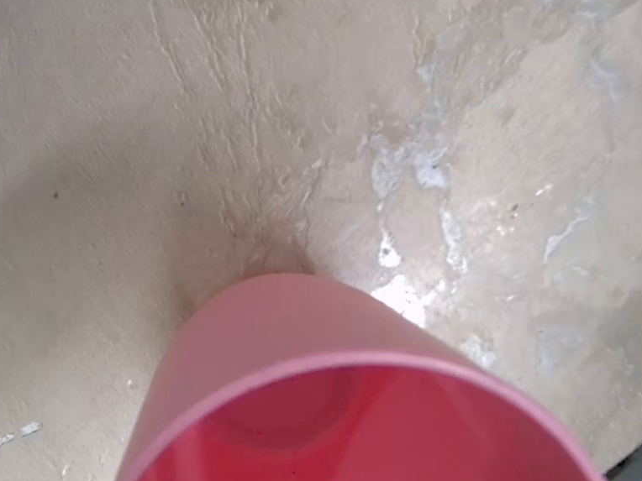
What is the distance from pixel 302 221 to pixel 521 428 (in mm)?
93

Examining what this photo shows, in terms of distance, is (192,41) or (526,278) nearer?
(192,41)

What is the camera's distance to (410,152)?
0.589ft

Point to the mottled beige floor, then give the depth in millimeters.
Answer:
(49,149), 158 millimeters

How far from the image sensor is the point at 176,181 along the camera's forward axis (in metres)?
0.17

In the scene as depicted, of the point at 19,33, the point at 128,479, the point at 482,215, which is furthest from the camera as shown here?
the point at 482,215

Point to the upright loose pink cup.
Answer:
(309, 341)

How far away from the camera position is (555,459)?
9.1cm

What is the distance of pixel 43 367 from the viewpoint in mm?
165

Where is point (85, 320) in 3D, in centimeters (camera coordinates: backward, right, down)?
(-16.6, -7.5, 2.3)

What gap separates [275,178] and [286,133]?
1.3 centimetres

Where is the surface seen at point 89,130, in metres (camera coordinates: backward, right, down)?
(-0.160, -0.069, -0.031)

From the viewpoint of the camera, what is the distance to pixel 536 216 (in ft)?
0.62

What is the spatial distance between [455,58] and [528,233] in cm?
5.5

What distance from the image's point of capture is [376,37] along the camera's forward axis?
174mm

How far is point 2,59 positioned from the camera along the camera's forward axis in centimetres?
15.3

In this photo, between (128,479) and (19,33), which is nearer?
(128,479)

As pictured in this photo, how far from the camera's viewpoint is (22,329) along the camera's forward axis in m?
0.16
